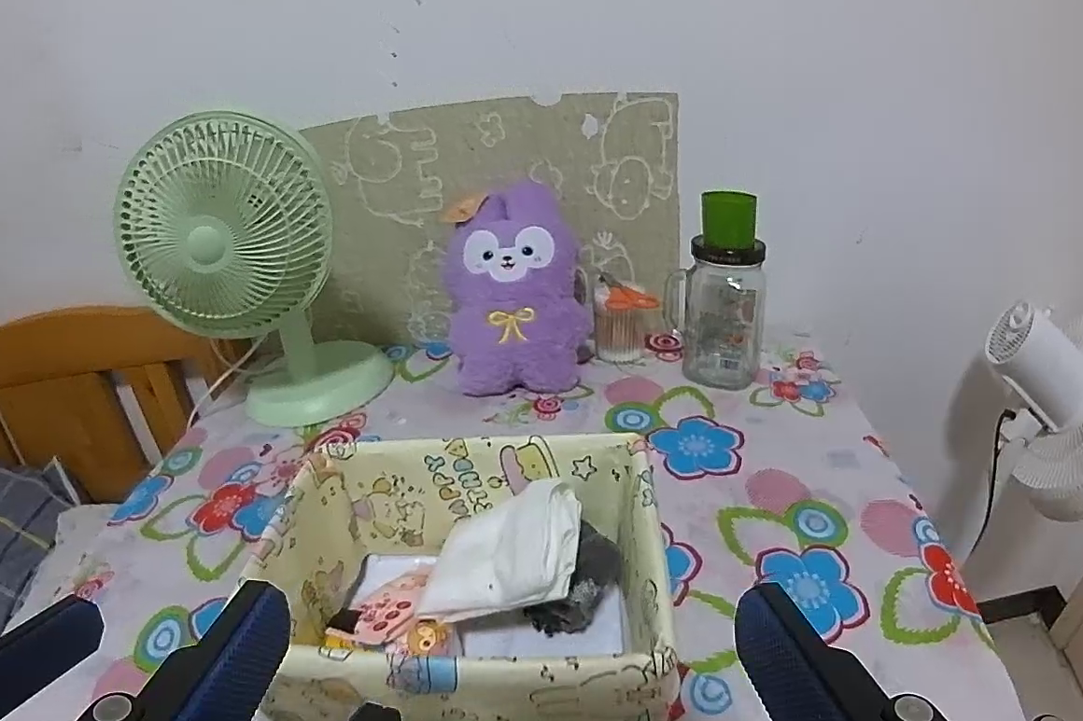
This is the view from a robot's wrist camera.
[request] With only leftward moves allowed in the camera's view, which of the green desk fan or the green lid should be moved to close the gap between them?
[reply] The green lid
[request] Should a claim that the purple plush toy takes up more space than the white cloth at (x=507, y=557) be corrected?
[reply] No
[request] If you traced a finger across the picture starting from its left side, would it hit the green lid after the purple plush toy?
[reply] Yes
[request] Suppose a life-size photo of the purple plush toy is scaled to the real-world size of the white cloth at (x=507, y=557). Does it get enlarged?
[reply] No
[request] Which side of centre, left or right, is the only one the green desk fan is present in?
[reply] Left
